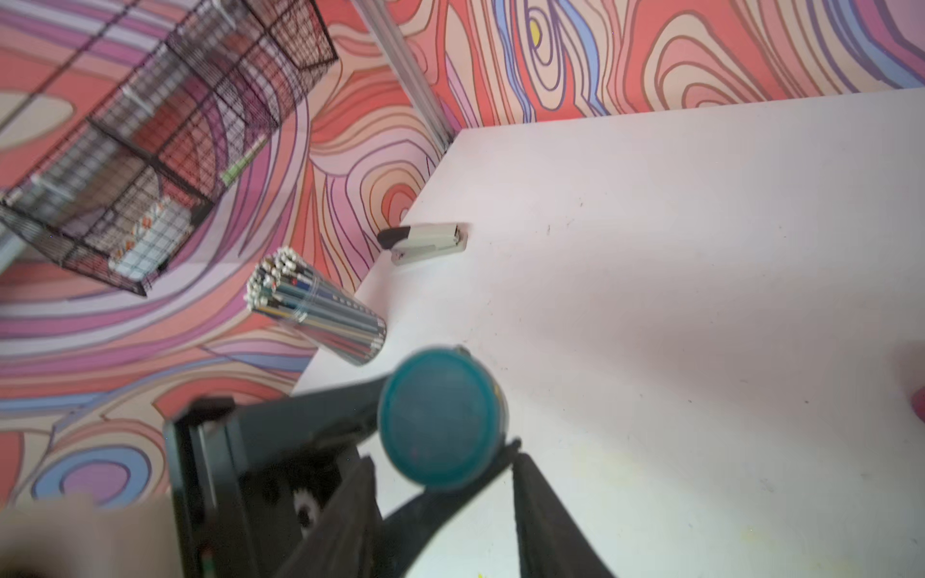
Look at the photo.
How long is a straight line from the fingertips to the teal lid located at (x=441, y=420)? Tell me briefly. The distance from the fingertips to the teal lid located at (x=441, y=420) is 2.4 centimetres.
